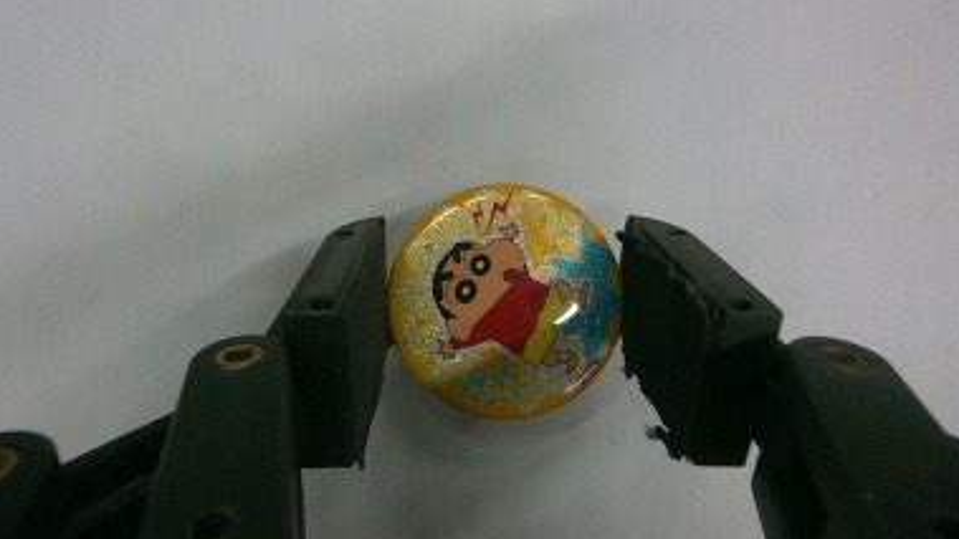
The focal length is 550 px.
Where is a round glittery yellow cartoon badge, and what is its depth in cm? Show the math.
Pixel: (507, 274)
Endpoints: (504, 185), (504, 416)
Span in the image = 416 − 185 = 231 px
True span ≈ 3.7 cm
Distance from the camera = focal length × true span / span in the image = 550 × 3.7 / 231 = 8.8 cm
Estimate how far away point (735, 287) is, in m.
0.074
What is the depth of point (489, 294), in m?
0.088
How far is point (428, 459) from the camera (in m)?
0.116
